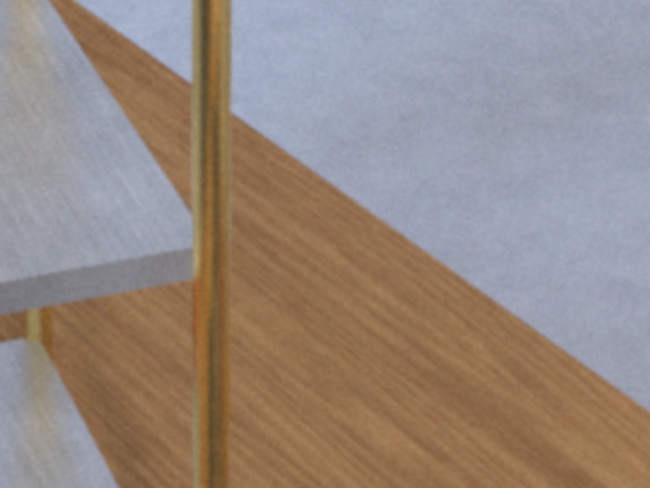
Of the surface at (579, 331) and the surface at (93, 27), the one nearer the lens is the surface at (93, 27).
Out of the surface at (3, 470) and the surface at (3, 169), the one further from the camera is the surface at (3, 470).
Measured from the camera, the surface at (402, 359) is one hundred thirty-six centimetres away.
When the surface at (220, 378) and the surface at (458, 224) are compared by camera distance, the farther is the surface at (458, 224).
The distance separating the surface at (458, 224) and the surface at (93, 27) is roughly one hundred twenty-five centimetres.
